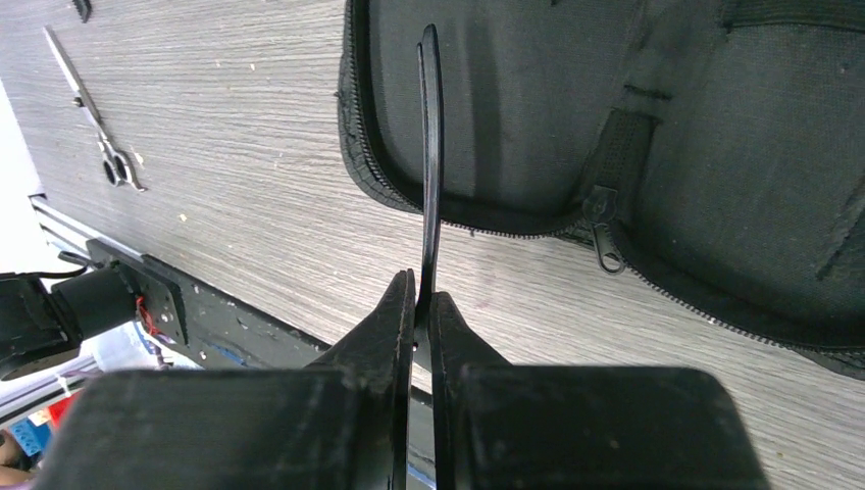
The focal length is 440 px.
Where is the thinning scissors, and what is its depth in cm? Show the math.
Location: (118, 167)
Edge pixels: (43, 31), (125, 182)
Apparent size = √((125 - 43)² + (182 - 31)²) = 172 px
Physical size ≈ 15.0 cm
Distance = focal length × physical size / apparent size = 440 × 15.0 / 172 = 38.4 cm
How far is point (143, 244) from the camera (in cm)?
43.1
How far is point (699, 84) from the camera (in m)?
0.123
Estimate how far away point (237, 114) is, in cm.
26.9
